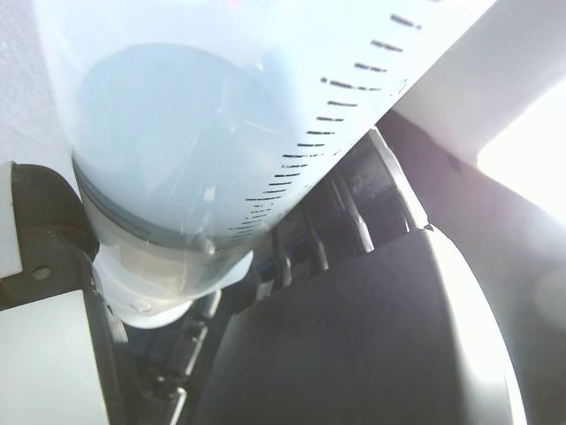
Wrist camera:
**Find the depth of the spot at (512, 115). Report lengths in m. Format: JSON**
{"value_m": 0.405}

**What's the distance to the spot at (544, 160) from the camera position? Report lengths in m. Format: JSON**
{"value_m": 0.422}

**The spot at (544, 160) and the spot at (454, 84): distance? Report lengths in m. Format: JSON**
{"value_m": 0.178}

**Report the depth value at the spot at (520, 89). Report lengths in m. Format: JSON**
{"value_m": 0.382}

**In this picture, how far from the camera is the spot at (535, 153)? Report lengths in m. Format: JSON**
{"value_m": 0.421}

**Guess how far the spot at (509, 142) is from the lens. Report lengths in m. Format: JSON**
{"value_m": 0.426}

